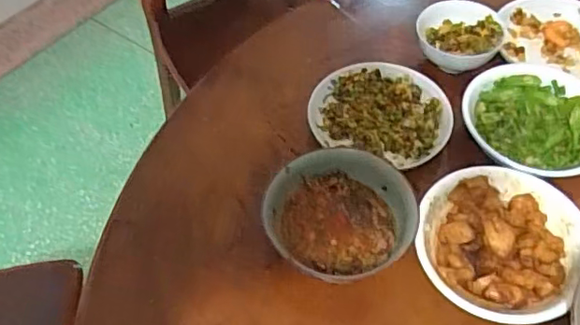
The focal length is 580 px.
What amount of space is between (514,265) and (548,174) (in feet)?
0.394

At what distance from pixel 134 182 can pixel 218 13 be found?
0.838 meters

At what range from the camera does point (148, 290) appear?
64.1cm

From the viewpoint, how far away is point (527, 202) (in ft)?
2.096

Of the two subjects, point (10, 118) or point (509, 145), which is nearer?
point (509, 145)

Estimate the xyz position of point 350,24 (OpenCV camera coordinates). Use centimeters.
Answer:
(9.4, -21.4, 89.9)

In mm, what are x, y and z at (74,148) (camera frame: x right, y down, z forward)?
(-641, -43, 1724)

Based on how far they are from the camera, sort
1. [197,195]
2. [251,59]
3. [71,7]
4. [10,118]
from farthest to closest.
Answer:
[71,7], [10,118], [251,59], [197,195]

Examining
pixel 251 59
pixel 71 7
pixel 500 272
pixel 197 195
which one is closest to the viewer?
pixel 500 272

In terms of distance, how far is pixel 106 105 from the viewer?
1843 millimetres

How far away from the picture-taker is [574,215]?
0.612 meters

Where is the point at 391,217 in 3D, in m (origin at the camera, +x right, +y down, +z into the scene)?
(0.114, 0.061, 0.649)

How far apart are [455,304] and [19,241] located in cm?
131.8

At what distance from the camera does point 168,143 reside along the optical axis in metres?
0.747

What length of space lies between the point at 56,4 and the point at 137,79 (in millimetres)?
442

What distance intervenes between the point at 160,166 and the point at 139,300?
17.2cm

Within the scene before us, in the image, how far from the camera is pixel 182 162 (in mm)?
730

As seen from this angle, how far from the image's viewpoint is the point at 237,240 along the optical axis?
662mm

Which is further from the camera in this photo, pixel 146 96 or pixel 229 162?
pixel 146 96

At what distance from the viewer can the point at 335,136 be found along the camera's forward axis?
0.733m

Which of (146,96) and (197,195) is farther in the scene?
(146,96)

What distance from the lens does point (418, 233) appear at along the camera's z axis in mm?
600

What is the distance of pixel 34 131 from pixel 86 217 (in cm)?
37.5
